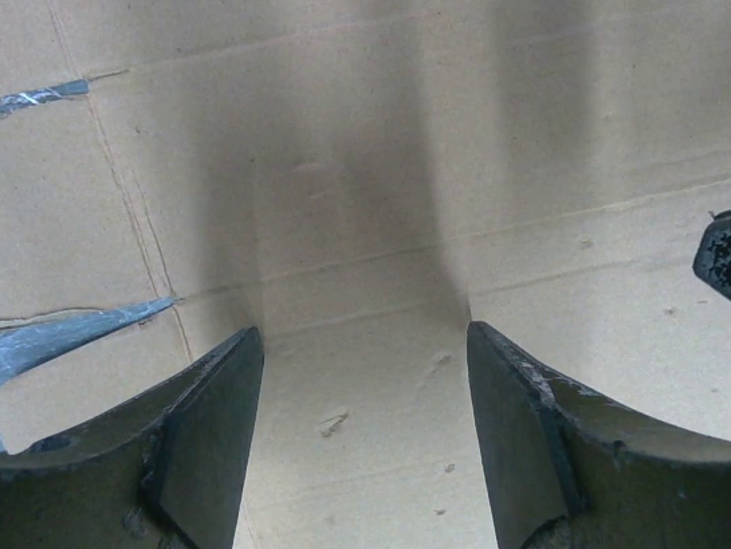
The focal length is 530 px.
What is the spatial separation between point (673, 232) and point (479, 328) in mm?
62

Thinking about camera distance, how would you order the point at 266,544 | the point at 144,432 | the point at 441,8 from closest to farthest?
the point at 144,432
the point at 441,8
the point at 266,544

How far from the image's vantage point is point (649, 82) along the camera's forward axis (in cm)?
13.1

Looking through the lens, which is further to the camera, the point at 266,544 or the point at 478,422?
the point at 266,544

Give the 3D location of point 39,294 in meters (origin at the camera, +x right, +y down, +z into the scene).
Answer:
(-0.086, 0.005, 0.137)

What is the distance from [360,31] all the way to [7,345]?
0.410 ft

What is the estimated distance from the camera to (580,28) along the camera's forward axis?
0.126m

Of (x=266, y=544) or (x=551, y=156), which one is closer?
(x=551, y=156)

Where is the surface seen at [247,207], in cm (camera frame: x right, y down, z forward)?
(-3.0, -1.7, 13.4)

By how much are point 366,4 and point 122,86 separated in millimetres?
61

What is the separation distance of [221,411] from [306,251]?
4.8 cm

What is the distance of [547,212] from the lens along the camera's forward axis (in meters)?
0.140

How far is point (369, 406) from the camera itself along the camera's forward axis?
0.506ft

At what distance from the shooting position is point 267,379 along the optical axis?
0.490ft

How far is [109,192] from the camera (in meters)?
0.130

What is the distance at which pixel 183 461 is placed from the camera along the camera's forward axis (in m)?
0.086

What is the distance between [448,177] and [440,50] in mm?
31

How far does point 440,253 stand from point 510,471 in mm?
59

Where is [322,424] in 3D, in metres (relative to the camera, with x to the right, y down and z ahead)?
(-0.013, 0.044, 0.155)

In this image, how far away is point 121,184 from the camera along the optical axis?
13.0 centimetres

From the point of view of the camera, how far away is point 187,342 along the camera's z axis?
14.4cm

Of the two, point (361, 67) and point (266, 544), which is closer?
point (361, 67)

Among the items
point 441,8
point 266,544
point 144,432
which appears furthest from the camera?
point 266,544
